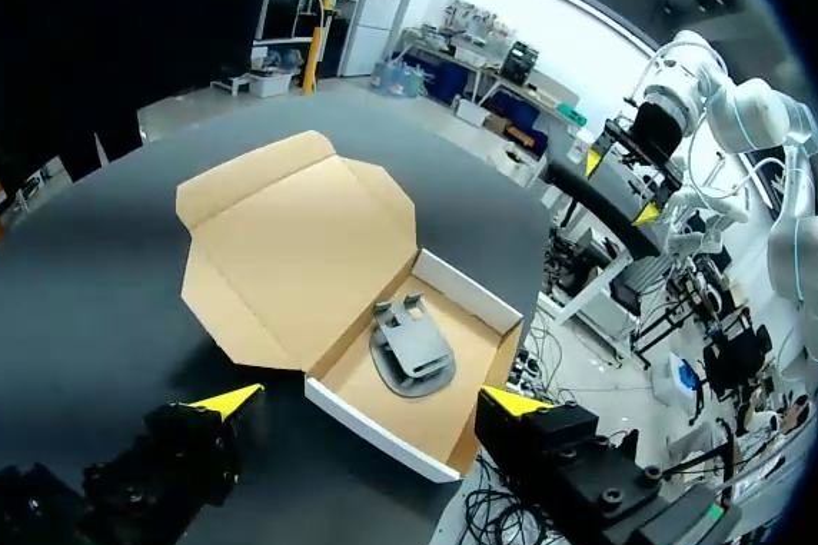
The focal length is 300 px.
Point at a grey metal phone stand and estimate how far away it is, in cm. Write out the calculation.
Location: (409, 351)
Edges: (385, 302), (430, 392)
Size in the image = √((430 - 385)² + (392 - 302)²) = 101 px
Physical size ≈ 9.6 cm
Depth = focal length · physical size / size in the image = 300 · 9.6 / 101 = 28.5 cm
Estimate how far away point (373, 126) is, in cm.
62.0
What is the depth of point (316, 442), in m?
0.22
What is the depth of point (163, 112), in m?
1.97
